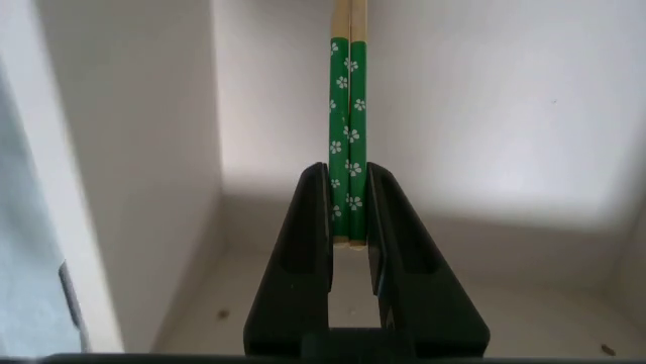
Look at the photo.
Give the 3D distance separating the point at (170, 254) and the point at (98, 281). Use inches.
2.2in or so.
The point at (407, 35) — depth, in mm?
The point at (407, 35) sits about 223mm away.
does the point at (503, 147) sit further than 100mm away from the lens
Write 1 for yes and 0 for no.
1
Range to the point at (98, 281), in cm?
15.0cm, roughly.
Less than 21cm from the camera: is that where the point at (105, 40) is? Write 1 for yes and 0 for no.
1
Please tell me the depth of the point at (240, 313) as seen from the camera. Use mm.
Roughly 222mm.
